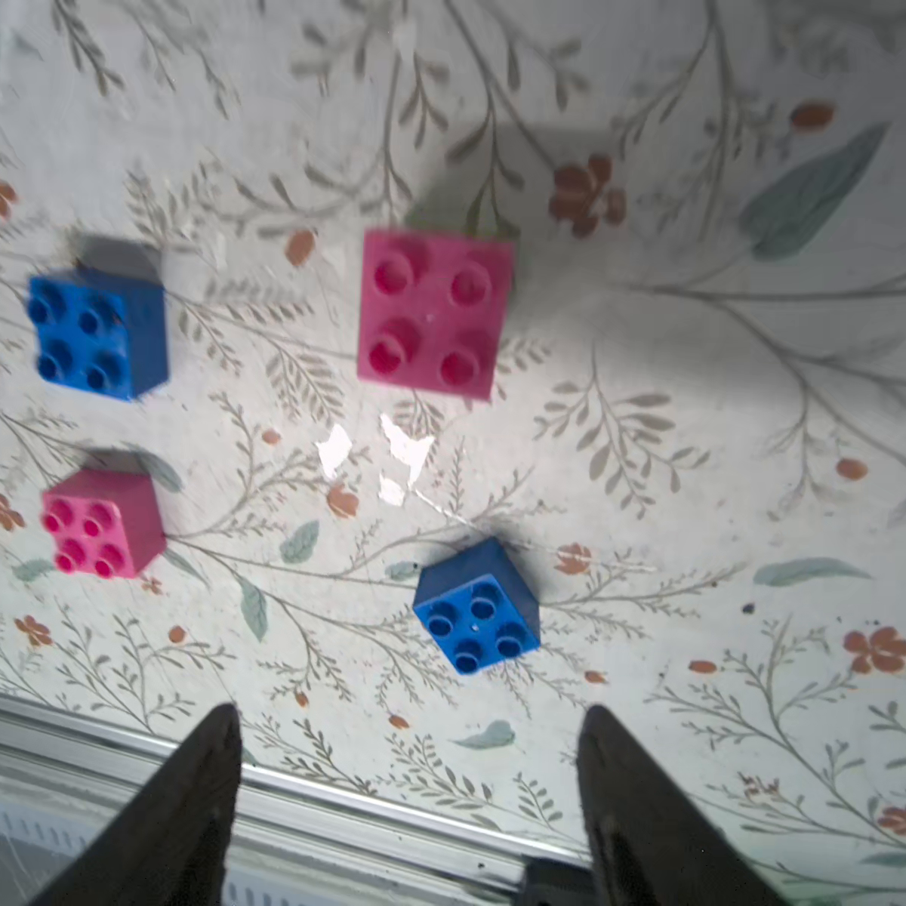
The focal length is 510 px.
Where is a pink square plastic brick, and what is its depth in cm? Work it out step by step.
Pixel: (433, 281)
Edges: (362, 303), (503, 322)
Size in pixels = √((503 − 362)² + (322 − 303)²) = 142 px
Physical size ≈ 3.1 cm
Distance = focal length × physical size / size in pixels = 510 × 3.1 / 142 = 11.1 cm
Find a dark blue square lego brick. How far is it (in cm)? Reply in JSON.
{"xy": [473, 605], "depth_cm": 16.3}
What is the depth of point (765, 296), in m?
0.131
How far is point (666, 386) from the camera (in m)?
0.145
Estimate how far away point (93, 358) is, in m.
0.153
